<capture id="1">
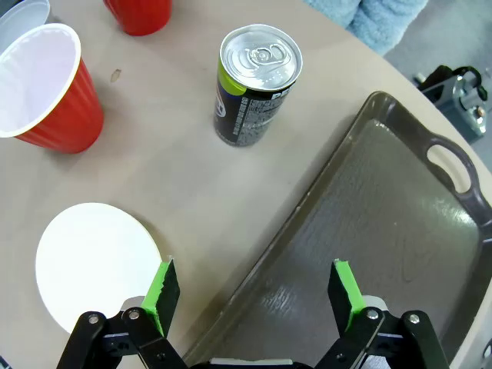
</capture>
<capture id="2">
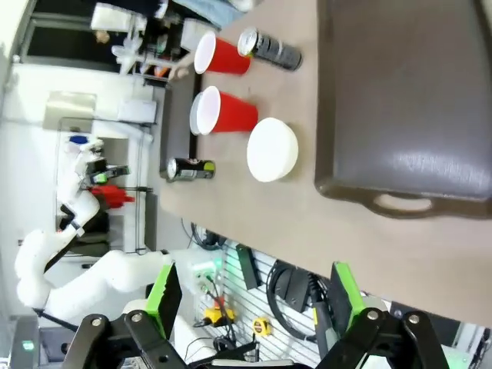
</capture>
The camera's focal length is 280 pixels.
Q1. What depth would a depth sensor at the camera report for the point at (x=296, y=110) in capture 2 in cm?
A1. 49.9

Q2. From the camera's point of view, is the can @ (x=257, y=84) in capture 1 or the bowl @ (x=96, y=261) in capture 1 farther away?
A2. bowl

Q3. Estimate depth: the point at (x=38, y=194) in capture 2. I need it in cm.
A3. 312.3

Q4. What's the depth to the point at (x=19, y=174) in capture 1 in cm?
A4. 22.9

